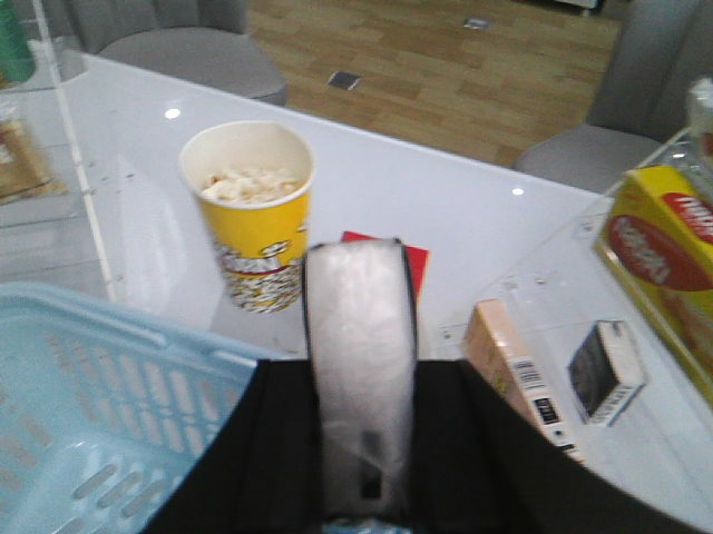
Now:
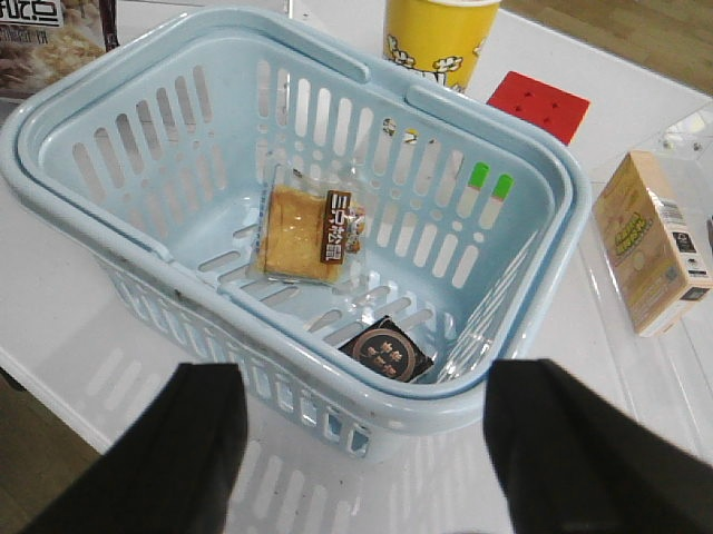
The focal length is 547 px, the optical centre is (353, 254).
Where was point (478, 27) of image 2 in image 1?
[295, 213]
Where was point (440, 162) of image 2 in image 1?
hidden
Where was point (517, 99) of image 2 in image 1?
hidden
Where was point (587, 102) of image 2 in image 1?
[425, 252]
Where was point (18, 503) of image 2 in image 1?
out of view
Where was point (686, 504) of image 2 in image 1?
on the gripper
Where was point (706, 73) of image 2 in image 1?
[565, 91]
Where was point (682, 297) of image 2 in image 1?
hidden
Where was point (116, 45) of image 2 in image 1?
out of view
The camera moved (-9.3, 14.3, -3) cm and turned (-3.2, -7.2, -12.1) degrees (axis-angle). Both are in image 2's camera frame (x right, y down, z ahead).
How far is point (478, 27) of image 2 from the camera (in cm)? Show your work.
Match in image 1: (295, 213)
Lens distortion: small
With the camera's turn undone = (295, 213) rotated by (3.2, 7.2, 12.1) degrees = (376, 178)
Parallax in y = 178 − 27 = 151 px
Pixels from centre = 178 − 254 = -76 px
Depth = (focal length × move down − pixels from centre × move ahead) / parallax = (547 × 14.3 − (-76) × (-3)) / 151 = (7822.1 − 228) / 151 = 7594.1 / 151 = 50.3 cm
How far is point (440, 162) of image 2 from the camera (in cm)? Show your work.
Match in image 1: hidden, so can't triangulate
Depth ≈ 40.0 cm
